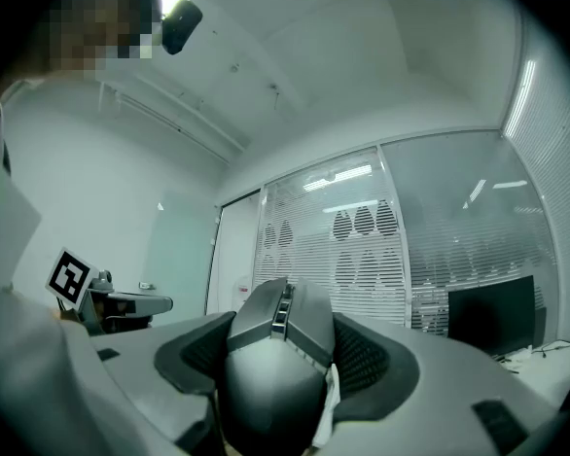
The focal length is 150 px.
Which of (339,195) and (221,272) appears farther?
(221,272)

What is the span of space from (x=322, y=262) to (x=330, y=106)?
70.09 inches

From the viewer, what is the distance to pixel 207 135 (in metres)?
1.95

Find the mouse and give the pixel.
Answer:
[274,374]

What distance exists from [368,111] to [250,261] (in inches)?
77.29

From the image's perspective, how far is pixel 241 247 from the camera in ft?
5.36

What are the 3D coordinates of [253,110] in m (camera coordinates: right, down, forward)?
(-0.435, -1.634, 1.727)

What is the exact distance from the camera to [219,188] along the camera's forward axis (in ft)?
7.19

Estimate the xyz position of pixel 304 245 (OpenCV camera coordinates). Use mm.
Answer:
(162, 142, 1176)

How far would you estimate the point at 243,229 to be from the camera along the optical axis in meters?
1.70

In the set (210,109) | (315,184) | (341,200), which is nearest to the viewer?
(341,200)

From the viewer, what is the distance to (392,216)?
0.85m

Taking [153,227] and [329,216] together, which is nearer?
[329,216]

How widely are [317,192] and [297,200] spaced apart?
20.5 cm

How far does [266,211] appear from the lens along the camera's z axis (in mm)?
1544

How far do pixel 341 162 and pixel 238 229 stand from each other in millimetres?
1342

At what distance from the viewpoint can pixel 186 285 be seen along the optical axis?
1525 millimetres

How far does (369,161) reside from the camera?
40.89 inches
